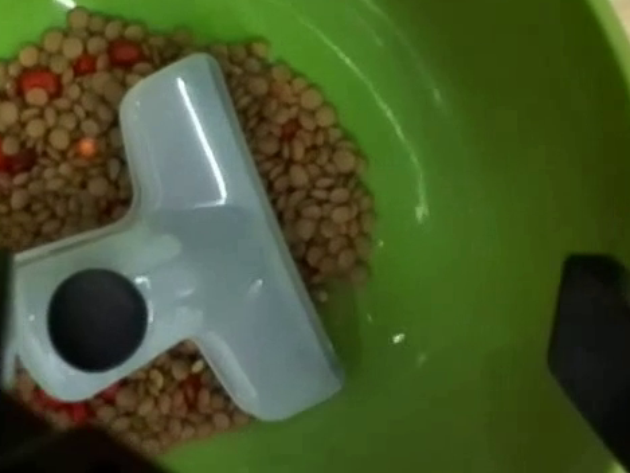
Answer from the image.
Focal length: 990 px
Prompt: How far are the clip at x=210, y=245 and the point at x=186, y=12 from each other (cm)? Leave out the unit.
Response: 5.9

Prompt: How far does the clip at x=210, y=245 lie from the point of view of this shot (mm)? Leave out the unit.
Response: 229

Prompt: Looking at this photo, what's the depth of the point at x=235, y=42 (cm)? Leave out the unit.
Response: 24.5

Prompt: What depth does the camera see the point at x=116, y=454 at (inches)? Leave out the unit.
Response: 3.7

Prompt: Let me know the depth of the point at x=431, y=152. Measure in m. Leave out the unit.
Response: 0.246

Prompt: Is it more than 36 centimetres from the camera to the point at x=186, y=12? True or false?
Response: False.

